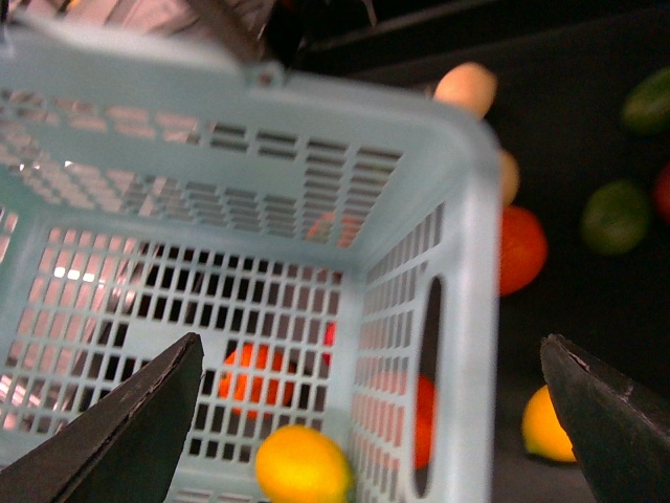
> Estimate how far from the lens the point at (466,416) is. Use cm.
Depth: 17.1 cm.
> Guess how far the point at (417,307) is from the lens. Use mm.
Its depth is about 243 mm.
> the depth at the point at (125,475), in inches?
The camera is 2.8 in from the point at (125,475).
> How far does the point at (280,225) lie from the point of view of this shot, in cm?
I'd estimate 34.4 cm.
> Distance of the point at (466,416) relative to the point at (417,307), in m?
Looks like 0.081 m.
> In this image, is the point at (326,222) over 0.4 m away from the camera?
no
